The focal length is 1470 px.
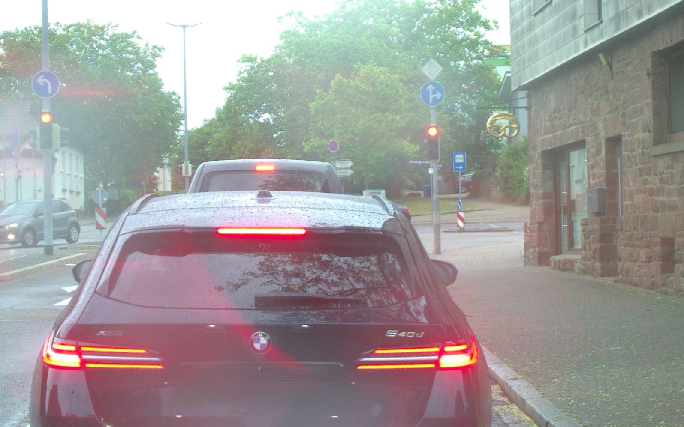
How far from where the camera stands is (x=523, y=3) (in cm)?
2714

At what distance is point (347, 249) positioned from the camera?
5353mm

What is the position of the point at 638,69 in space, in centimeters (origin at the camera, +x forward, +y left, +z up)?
(2041, -411, 199)

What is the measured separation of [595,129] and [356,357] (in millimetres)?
18125

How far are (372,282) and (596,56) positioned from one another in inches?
702

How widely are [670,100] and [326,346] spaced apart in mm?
14504

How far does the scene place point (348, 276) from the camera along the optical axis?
5.35 meters

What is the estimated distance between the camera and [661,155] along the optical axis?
1933 centimetres

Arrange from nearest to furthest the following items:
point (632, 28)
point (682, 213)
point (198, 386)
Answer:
point (198, 386) → point (682, 213) → point (632, 28)

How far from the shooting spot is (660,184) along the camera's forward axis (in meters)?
19.4

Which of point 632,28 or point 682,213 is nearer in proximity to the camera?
point 682,213

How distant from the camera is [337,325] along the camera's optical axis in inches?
210

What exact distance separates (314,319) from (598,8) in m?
17.0

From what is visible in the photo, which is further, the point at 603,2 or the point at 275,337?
the point at 603,2

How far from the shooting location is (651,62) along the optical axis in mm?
19667

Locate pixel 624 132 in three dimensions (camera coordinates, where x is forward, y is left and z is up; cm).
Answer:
(2118, -405, 116)

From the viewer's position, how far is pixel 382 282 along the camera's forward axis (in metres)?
5.41

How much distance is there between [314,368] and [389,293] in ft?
1.24

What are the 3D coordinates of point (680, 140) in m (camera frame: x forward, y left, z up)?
(19.01, -4.37, 0.94)

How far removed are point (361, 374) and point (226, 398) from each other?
0.50 meters

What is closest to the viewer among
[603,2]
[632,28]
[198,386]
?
[198,386]

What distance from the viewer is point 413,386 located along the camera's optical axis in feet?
17.6
